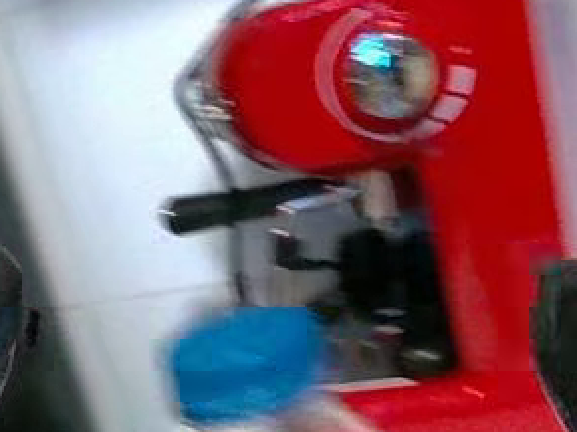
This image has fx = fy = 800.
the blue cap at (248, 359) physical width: 0.029 m.
